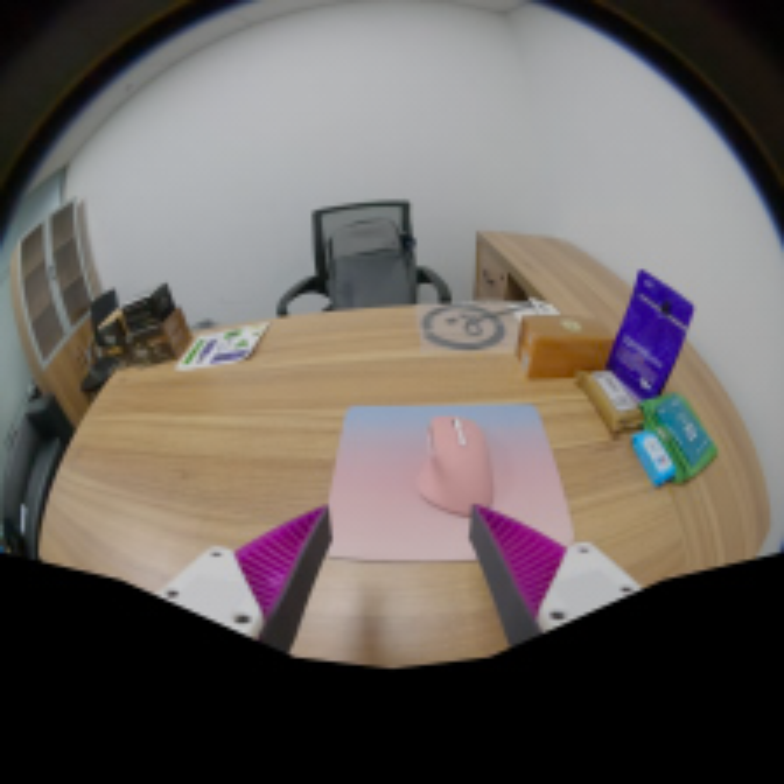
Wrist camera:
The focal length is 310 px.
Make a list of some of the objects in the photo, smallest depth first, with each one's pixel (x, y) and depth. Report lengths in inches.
- pink computer mouse: [456, 474]; 11.3 in
- pink blue mouse pad: [376, 505]; 11.9 in
- brown snack packet: [610, 397]; 13.8 in
- brown cardboard box: [547, 344]; 15.7 in
- brown cardboard box: [159, 344]; 20.9 in
- black office chair: [362, 250]; 43.0 in

